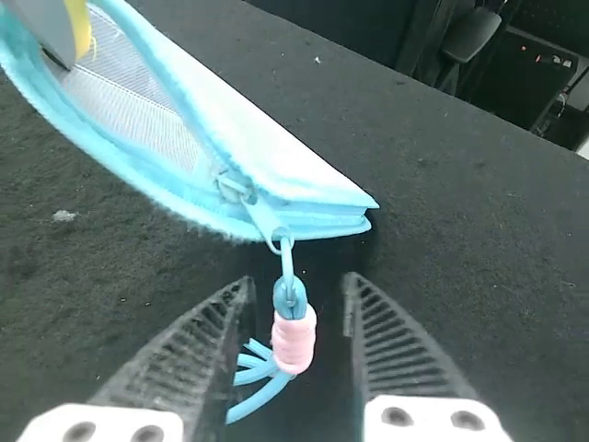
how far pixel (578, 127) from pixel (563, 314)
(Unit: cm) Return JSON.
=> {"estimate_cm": 129.1}
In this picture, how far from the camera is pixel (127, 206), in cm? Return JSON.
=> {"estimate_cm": 26.7}
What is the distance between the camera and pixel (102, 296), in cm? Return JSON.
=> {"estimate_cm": 22.9}
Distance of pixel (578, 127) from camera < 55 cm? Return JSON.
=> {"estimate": false}
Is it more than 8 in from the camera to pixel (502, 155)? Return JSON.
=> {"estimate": true}
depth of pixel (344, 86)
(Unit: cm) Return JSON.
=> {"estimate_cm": 38.3}
